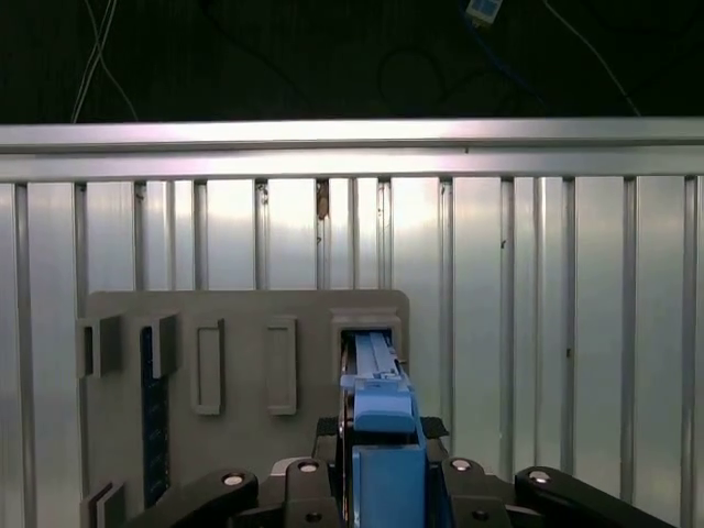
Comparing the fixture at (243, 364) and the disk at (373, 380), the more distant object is the fixture.
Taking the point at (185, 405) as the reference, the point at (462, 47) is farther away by 800 mm.
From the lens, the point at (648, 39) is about 1068 mm away.
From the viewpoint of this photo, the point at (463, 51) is 1076 mm away.
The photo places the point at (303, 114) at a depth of 1089 mm.
